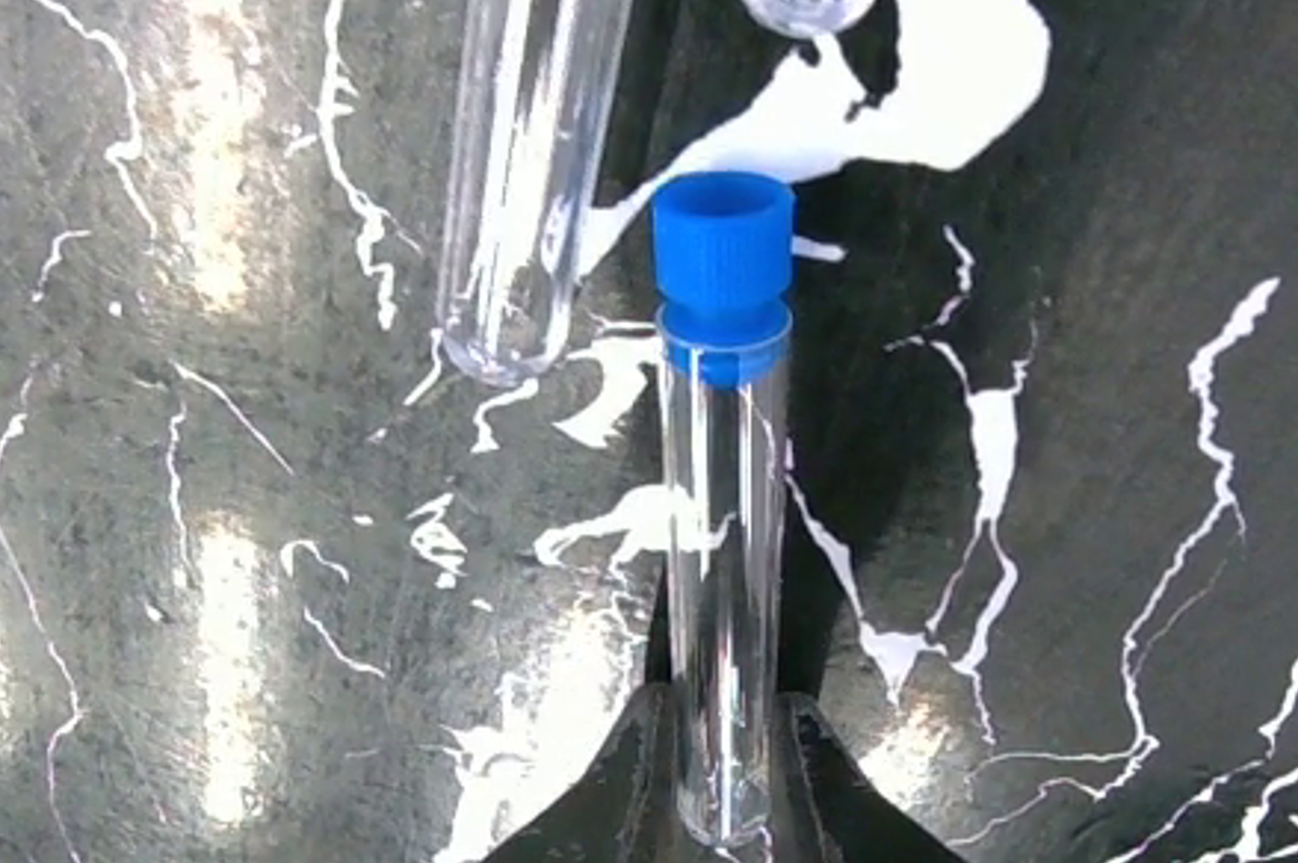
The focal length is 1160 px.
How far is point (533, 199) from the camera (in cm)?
11.0
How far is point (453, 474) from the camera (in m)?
0.132
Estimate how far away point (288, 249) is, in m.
0.116
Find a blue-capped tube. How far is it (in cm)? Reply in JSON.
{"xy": [722, 226], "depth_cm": 9.9}
